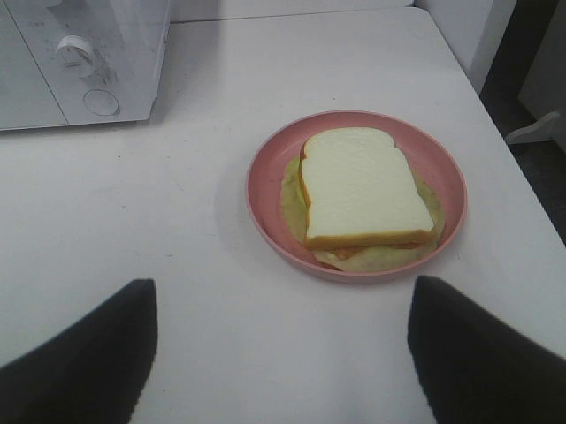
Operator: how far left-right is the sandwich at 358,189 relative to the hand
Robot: The lateral shift required before the jaws line up with the sandwich at 358,189 is 7.4 centimeters right.
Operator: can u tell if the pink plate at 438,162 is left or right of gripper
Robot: The side of the gripper that the pink plate at 438,162 is on is the right.
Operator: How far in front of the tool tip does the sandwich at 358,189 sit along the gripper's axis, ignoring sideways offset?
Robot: Only counting the approach direction, the sandwich at 358,189 is forward of the fingertip plane by 27.1 centimeters.
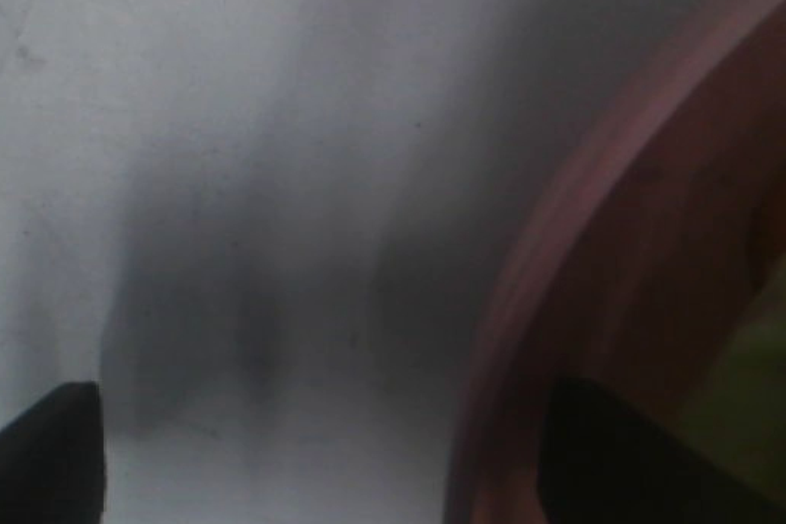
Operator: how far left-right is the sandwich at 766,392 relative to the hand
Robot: The lateral shift required before the jaws line up with the sandwich at 766,392 is 6.0 centimeters right.
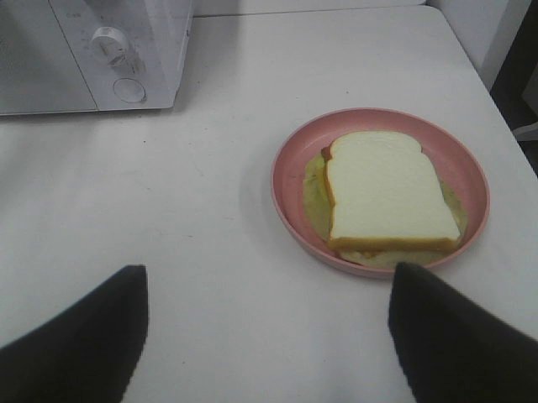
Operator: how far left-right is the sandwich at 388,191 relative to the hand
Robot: The lateral shift required before the jaws line up with the sandwich at 388,191 is 11.3 centimeters right.
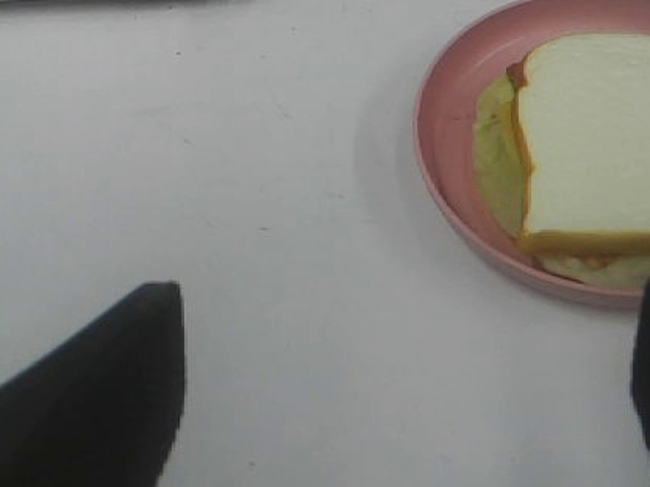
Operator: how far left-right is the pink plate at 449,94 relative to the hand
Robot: The lateral shift required before the jaws line up with the pink plate at 449,94 is 3.0 centimeters right.
